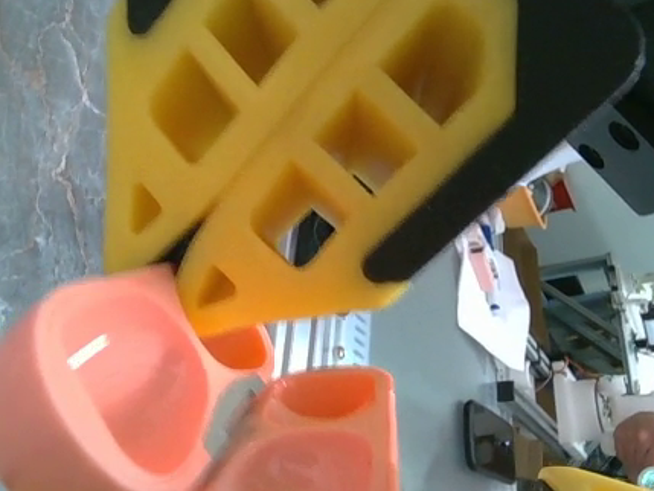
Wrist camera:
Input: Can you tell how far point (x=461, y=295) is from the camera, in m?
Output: roughly 0.761 meters
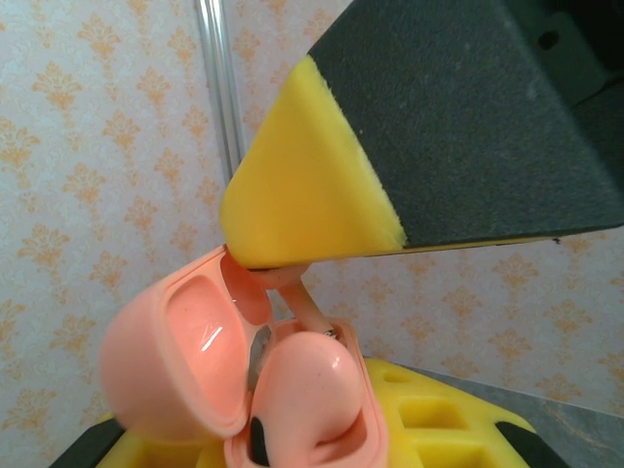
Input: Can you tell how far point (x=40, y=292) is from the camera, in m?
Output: roughly 0.467 meters
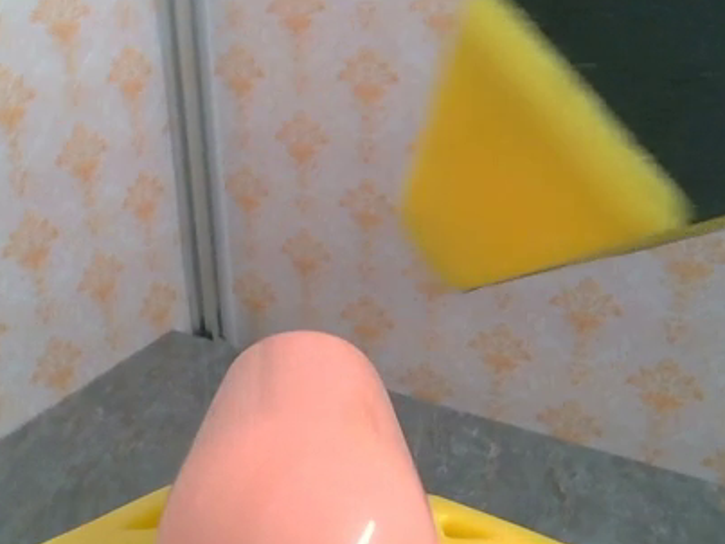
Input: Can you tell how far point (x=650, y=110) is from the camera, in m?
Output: roughly 0.075 meters
